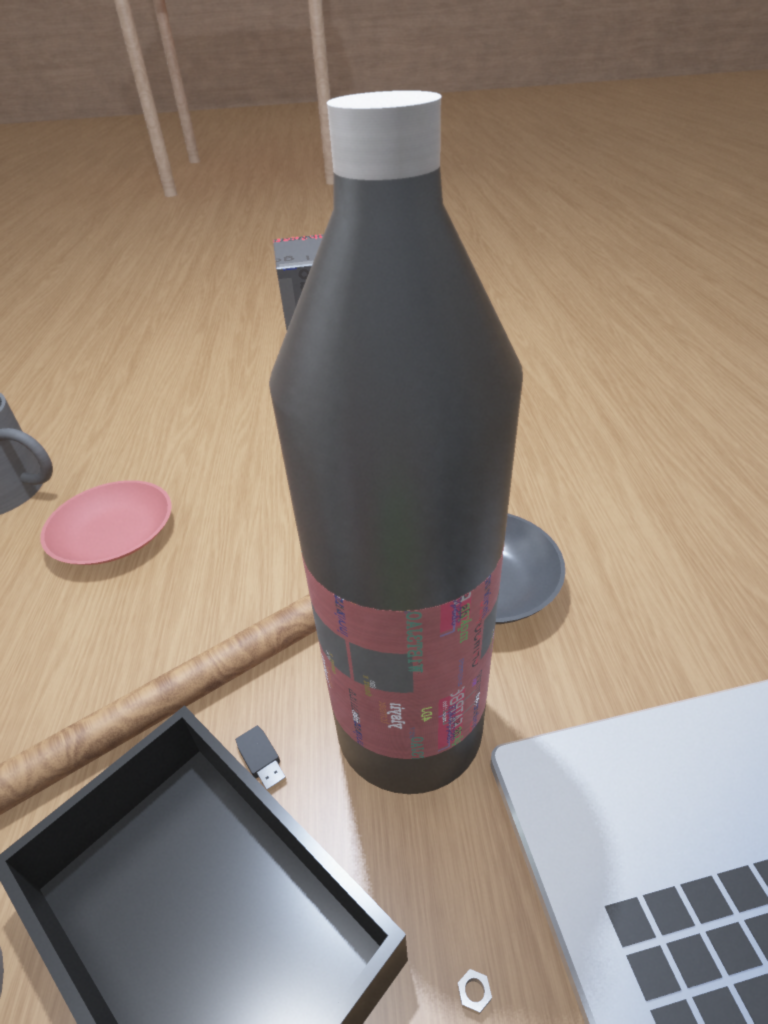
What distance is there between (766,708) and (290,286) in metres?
0.394

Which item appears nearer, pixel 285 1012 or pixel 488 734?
pixel 285 1012

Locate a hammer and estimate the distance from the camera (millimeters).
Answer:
(150, 704), 352 millimeters

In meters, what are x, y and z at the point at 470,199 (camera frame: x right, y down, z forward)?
(0.181, -0.653, 1.251)

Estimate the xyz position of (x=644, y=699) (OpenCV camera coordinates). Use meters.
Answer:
(0.159, 0.114, 0.364)

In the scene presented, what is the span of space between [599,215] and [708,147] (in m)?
0.681

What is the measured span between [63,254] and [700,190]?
1252 millimetres

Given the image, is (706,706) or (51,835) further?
(706,706)

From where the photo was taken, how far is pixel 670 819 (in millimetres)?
300

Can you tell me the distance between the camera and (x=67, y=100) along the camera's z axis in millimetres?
2492

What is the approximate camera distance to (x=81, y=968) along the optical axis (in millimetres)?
265

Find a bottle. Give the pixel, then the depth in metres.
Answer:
(398, 451), 0.179 metres

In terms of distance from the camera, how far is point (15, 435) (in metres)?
0.499

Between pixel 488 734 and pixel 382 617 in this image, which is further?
pixel 488 734

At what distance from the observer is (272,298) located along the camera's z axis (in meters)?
0.887

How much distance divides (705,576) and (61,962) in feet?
1.427

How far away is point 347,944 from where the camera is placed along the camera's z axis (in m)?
0.275

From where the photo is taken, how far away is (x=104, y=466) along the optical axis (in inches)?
22.82

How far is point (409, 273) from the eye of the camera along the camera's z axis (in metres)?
0.166
